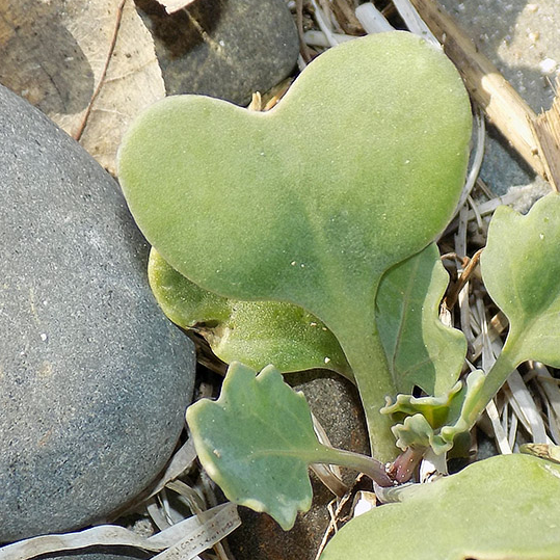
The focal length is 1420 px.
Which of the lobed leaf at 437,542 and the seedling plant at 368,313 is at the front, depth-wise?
the lobed leaf
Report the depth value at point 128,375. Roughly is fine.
roughly 128 mm
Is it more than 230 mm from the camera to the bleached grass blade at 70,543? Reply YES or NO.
NO
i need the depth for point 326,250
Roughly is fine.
roughly 127 mm
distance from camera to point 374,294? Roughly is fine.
roughly 131 mm
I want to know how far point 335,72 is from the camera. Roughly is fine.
roughly 124 mm
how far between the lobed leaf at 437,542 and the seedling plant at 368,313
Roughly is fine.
roughly 30 mm
